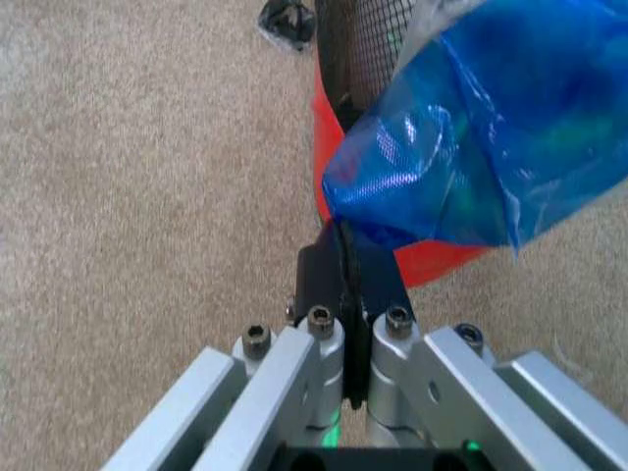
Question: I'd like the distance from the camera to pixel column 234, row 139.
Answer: About 37 cm

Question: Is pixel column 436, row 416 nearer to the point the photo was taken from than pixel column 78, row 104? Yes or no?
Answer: Yes

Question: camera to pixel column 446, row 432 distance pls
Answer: About 7 cm

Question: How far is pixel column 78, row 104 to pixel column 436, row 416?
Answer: About 44 cm

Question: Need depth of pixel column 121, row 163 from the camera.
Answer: About 35 cm

